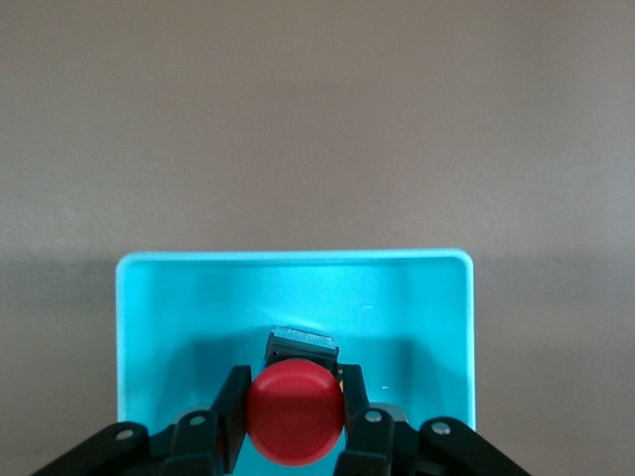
Please report the distance between the lens and the cyan bin located at column 293, row 256. Tell me briefly. -> The cyan bin located at column 293, row 256 sits about 0.161 m away.
Straight-line distance, the cyan bin located at column 293, row 256 to the point at column 125, row 296? Tell me briefly. -> Looks like 0.068 m.
I need to know if the red button located at column 295, row 413 is closer than 0.083 m to the camera. Yes or no? -> no
What distance separates the point at column 556, row 423 from the camera? Tell me briefly. -> The camera is 0.223 m from the point at column 556, row 423.
Tell which is farther away: the point at column 310, row 31 or the point at column 125, row 296. Tell me briefly. -> The point at column 310, row 31, I'd say.
Distance from camera to the point at column 217, row 119: does it exceed 0.53 m? Yes or no? -> no
